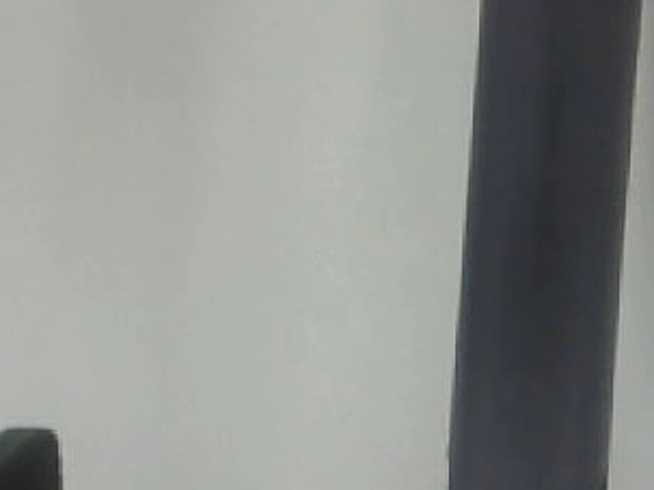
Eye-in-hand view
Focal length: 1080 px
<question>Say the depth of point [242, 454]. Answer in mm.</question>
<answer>It's about 348mm away.</answer>
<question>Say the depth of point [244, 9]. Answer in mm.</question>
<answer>It's about 321mm away.</answer>
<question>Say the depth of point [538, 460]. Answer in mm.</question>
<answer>It's about 178mm away.</answer>
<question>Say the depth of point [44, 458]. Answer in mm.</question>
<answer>It's about 117mm away.</answer>
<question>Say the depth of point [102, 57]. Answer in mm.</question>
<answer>It's about 336mm away.</answer>
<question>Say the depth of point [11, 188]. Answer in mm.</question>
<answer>It's about 353mm away.</answer>
